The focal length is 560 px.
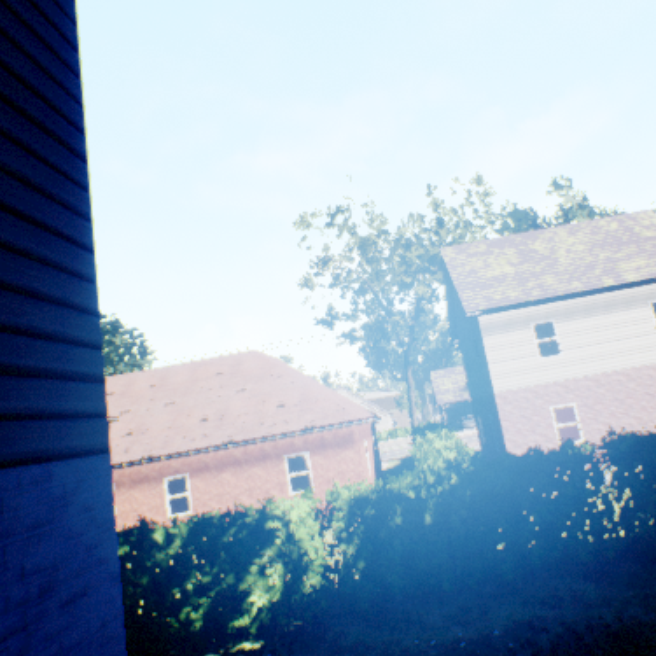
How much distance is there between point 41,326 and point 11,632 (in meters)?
1.12

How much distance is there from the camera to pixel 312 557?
34.1 feet

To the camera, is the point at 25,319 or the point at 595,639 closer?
the point at 25,319

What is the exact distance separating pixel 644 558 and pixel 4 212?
11.6 meters

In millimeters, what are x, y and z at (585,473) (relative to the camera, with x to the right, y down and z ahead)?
(4855, 2717, 10178)

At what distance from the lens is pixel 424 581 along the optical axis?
10.3 m

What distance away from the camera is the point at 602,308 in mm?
22315

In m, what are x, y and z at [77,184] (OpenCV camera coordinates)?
(-1.25, -0.74, 2.96)

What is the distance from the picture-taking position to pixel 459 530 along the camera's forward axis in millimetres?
10097

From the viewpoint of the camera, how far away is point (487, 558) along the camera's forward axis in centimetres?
1035

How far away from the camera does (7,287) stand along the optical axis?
233cm

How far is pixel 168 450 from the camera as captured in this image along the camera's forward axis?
79.6 ft

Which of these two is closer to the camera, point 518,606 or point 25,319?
point 25,319

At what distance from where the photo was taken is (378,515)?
10403mm

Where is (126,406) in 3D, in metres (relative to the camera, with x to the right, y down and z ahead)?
(-9.27, 3.64, 27.87)

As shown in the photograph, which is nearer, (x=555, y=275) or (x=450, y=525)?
(x=450, y=525)

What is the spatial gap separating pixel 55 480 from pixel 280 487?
2179cm

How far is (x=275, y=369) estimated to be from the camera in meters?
27.6

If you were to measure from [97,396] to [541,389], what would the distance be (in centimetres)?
2194

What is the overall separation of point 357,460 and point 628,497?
13985mm

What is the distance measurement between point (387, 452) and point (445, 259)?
29.4 m

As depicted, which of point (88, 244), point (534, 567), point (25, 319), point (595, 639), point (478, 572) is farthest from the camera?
point (534, 567)

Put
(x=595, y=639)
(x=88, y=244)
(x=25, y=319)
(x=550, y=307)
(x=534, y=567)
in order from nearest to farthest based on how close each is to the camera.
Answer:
(x=25, y=319), (x=88, y=244), (x=595, y=639), (x=534, y=567), (x=550, y=307)
